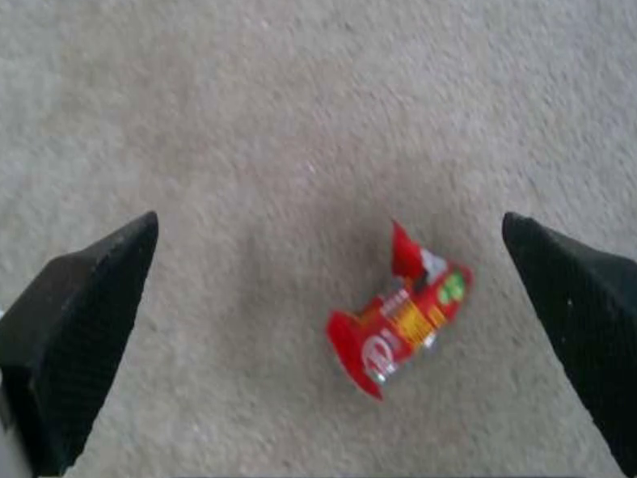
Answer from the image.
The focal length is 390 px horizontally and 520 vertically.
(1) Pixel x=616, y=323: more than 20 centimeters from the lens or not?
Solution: No.
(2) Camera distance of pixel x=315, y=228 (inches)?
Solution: Approx. 7.8 inches.
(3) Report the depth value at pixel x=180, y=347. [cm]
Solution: Approx. 18.3 centimeters.
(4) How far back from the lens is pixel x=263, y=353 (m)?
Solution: Approx. 0.190 meters.
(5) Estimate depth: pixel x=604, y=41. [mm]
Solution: Approx. 220 millimeters.
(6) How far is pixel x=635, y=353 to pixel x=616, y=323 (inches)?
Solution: Approx. 0.2 inches.
